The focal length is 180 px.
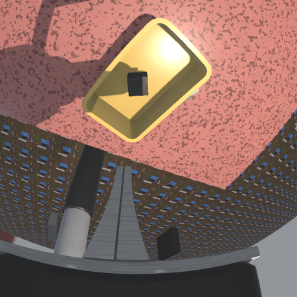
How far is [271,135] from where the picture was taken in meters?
0.32

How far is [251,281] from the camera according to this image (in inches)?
1.86

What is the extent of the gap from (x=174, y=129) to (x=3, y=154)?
1.99 meters

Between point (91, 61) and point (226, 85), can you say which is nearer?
point (91, 61)

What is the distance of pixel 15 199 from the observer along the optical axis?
6.584ft

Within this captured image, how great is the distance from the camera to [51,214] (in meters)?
2.11

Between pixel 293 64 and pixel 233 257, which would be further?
pixel 293 64

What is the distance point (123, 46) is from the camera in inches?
8.47

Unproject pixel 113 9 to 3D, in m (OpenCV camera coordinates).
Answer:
(-0.044, -0.183, 0.181)

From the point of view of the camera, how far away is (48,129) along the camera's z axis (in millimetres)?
292

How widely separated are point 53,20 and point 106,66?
0.11 metres

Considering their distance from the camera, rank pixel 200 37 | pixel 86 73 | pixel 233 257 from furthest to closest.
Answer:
pixel 86 73 > pixel 200 37 > pixel 233 257

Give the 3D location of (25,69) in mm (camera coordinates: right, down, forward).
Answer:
(-197, -128, 217)

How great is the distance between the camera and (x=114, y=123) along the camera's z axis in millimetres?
243

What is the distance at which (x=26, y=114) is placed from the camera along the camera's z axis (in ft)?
0.88

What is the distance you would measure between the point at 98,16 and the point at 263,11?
243 mm

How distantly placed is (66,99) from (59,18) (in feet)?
0.43

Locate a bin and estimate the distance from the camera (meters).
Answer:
(163, 79), 0.246 meters

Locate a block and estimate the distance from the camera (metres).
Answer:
(137,83), 0.222 metres
